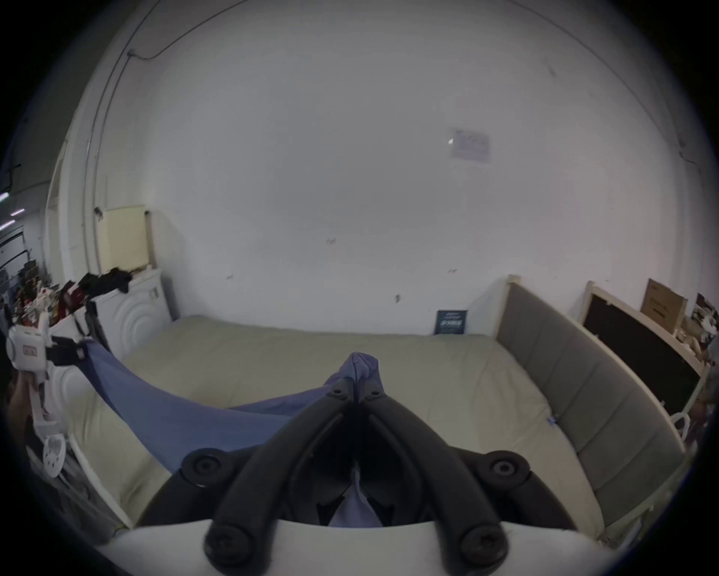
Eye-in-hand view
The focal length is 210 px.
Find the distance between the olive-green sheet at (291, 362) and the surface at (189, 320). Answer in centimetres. 87.1
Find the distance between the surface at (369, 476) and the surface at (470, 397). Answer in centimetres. 73.3
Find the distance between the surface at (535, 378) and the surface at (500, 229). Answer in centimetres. 72.5
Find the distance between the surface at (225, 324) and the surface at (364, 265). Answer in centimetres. 90.2
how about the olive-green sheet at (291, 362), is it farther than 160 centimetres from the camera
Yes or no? no
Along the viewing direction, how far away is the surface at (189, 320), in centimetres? 109.9
